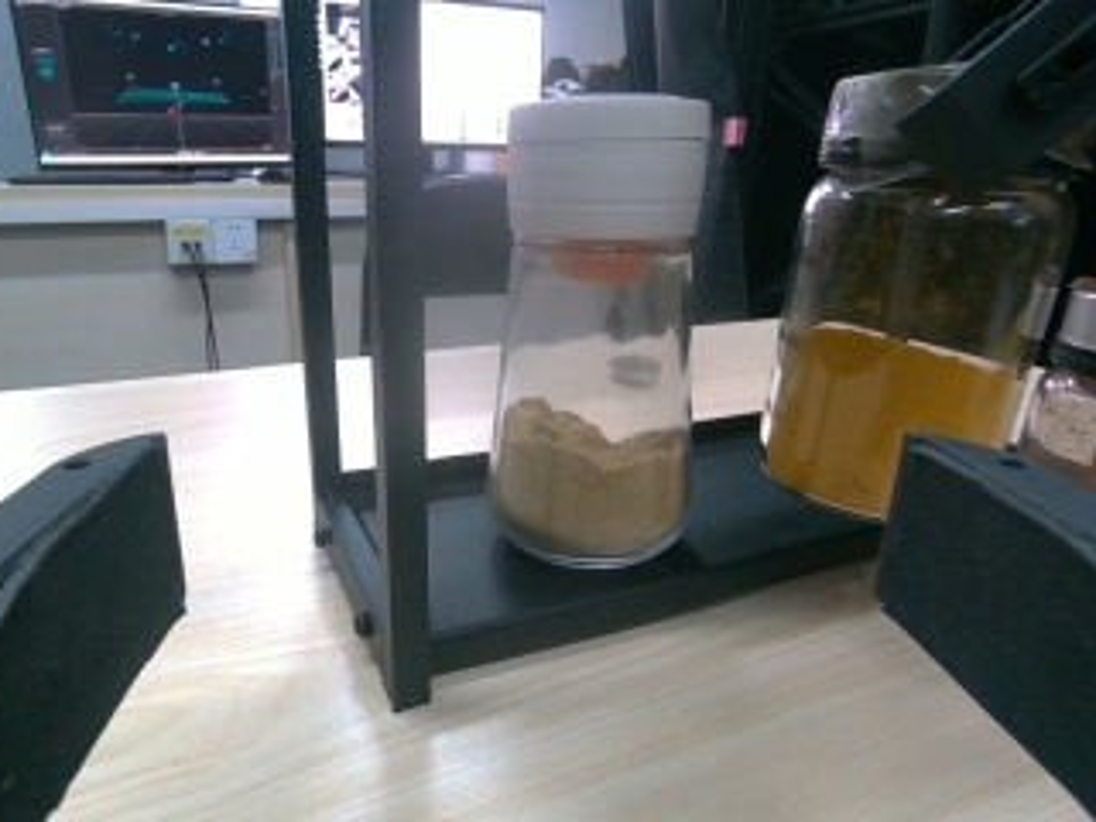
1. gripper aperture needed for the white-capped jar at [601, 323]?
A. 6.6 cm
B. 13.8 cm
A
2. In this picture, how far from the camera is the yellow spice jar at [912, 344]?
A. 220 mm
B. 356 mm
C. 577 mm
A
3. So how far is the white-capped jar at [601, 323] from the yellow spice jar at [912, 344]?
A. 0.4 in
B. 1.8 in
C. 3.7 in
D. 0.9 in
C
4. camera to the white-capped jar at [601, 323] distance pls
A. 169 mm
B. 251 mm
B
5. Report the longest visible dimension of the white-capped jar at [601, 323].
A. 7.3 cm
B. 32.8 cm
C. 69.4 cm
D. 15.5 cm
D
